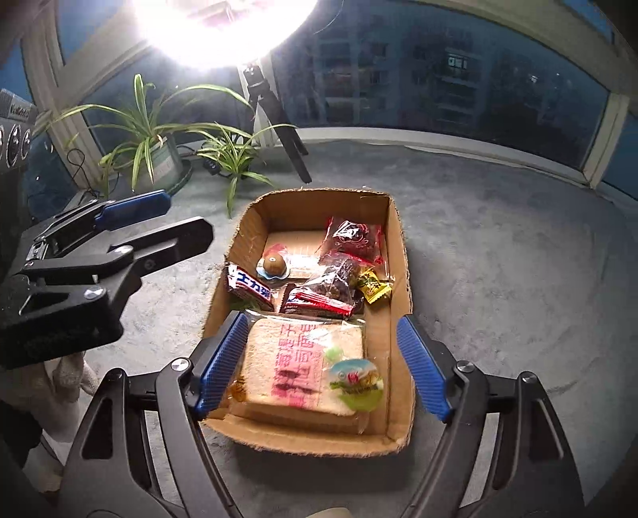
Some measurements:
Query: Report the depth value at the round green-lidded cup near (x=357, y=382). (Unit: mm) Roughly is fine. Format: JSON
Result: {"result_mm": 158}
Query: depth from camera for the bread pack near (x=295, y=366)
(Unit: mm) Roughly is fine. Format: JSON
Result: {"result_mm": 184}
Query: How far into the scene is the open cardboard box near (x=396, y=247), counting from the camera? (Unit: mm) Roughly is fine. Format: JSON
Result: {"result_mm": 246}
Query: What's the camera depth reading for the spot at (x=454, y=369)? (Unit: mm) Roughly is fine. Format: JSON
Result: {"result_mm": 71}
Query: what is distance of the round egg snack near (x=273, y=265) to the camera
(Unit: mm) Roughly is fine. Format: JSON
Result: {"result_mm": 275}
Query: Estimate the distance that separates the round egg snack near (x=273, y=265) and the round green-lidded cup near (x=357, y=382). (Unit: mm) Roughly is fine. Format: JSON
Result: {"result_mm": 162}
